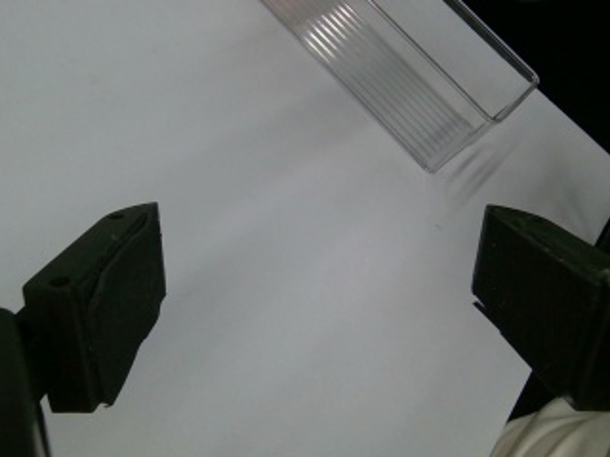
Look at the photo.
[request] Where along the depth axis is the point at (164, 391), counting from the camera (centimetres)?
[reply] About 21.1 centimetres.
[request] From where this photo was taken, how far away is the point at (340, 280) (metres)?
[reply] About 0.279 metres.
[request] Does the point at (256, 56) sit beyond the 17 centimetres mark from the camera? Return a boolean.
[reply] True
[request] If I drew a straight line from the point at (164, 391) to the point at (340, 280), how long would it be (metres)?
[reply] About 0.128 metres.
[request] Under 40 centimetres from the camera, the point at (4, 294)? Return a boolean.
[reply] True
